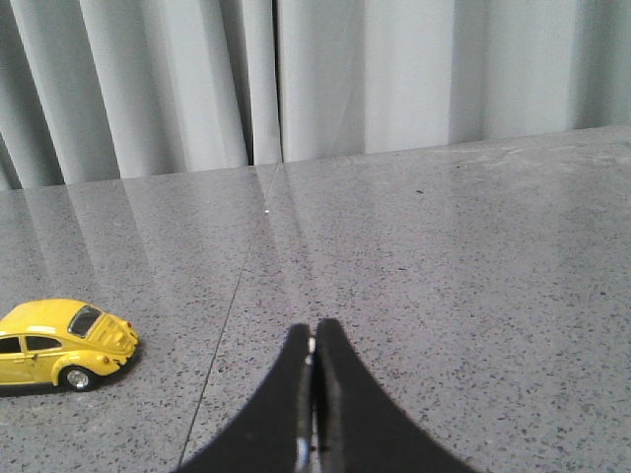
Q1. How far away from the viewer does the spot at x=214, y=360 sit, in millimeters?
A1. It's 282 millimeters away.

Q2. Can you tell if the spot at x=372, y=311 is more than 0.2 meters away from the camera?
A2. Yes.

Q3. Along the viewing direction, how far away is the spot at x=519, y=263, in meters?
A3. About 0.347 meters from the camera.

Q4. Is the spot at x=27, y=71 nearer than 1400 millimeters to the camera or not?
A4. Yes.

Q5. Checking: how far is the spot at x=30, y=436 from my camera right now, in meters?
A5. I'd say 0.243 meters.

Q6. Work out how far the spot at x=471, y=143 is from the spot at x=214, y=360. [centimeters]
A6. Just about 51.9 centimeters.

